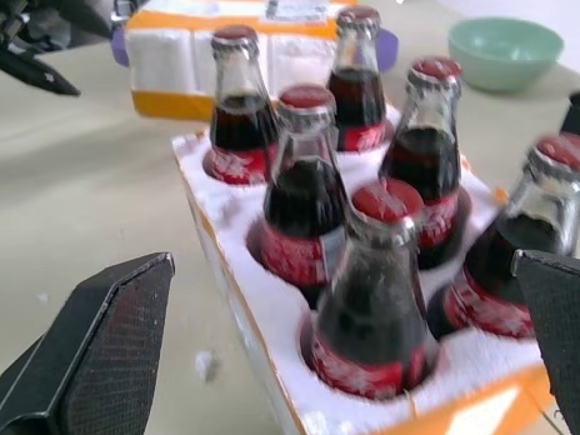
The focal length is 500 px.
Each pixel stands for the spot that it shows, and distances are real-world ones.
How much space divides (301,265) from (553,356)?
191 mm

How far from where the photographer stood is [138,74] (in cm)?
54.7

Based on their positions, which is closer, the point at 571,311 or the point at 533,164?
the point at 571,311

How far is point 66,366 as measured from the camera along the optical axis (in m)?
0.060

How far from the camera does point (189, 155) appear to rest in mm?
368

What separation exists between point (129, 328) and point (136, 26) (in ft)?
1.720

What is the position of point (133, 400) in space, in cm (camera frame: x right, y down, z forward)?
(-2.5, 2.9, 7.5)

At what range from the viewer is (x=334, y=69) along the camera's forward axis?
1.149ft

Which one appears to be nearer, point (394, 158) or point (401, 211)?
point (401, 211)

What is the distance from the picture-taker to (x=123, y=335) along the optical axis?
73 millimetres

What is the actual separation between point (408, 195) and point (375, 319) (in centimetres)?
5.2

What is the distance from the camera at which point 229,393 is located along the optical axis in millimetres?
318

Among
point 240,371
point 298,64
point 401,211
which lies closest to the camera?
point 401,211

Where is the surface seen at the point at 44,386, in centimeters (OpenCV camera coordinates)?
(-3.0, 2.1, 5.7)

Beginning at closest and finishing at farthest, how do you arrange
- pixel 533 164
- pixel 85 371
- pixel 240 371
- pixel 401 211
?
1. pixel 85 371
2. pixel 401 211
3. pixel 533 164
4. pixel 240 371

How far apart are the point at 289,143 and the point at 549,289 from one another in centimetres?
16.8

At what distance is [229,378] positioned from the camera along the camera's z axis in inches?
12.89

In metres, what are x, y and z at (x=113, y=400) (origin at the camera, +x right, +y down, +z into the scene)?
(-0.025, 0.026, 0.068)

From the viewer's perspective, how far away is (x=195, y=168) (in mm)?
356

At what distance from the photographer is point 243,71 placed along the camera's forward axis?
0.311 meters

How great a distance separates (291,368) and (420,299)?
6.6cm

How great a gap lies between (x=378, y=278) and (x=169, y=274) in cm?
11.0
